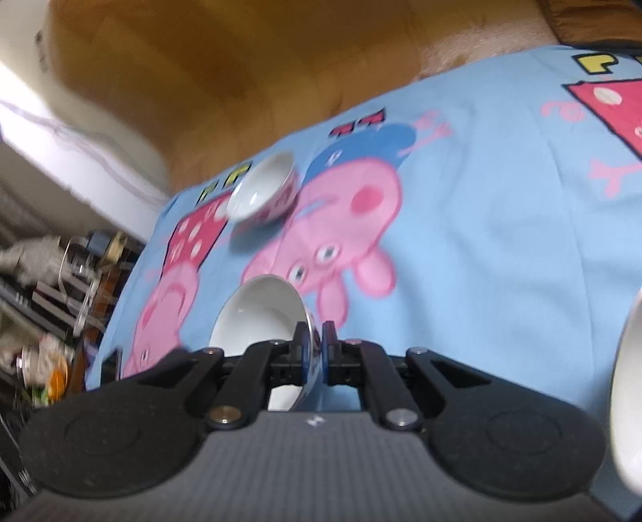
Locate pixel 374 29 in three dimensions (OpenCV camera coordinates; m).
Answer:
(0.085, -0.314, 0.319)

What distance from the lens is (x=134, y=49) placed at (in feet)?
1.204

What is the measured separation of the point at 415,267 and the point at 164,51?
0.524 metres

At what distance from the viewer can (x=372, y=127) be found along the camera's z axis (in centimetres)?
30.8

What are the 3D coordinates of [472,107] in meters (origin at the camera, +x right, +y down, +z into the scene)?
(0.150, -0.142, 0.227)

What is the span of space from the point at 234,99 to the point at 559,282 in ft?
1.747

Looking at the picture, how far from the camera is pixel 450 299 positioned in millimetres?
162

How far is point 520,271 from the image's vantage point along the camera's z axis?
0.462ft

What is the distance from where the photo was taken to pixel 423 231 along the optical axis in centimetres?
19.8

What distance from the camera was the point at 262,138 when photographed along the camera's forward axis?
48.3cm

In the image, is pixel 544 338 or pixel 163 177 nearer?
pixel 544 338

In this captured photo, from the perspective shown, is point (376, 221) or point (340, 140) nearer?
point (376, 221)

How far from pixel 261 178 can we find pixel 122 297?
44.5 cm

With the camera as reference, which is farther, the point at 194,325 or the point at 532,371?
the point at 194,325

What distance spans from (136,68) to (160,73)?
0.057 m

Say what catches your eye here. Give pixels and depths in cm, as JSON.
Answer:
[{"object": "white bowl", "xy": [257, 317], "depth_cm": 18.8}]

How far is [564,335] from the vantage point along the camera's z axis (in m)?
0.108

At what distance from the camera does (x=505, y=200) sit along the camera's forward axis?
0.166 m
